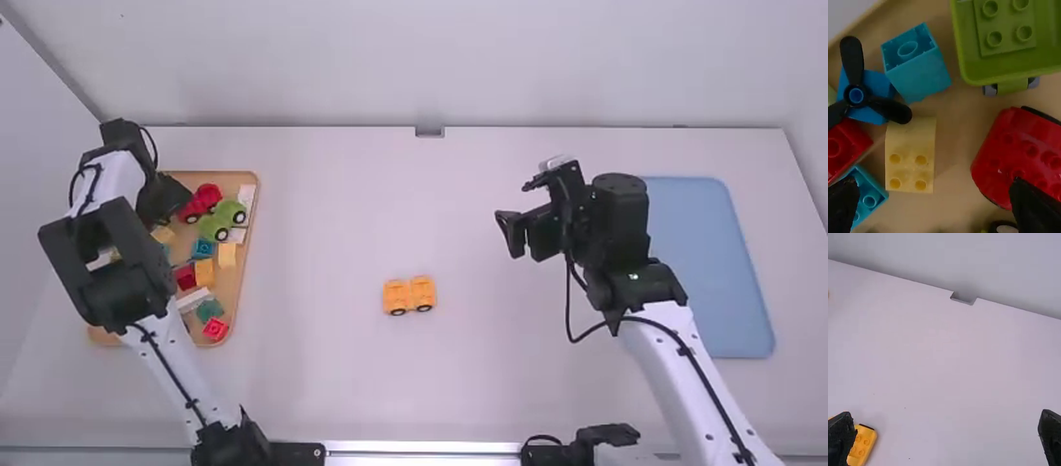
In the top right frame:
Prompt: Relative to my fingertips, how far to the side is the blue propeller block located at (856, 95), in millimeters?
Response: Left 45 millimeters.

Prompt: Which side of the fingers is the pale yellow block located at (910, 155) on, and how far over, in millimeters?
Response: Left 14 millimeters.

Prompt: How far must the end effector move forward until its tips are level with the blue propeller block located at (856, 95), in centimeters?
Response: ~3.6 centimeters.

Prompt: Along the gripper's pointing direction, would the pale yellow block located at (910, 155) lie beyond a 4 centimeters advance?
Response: Nope.

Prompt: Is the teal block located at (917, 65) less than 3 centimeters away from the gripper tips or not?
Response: Nope.

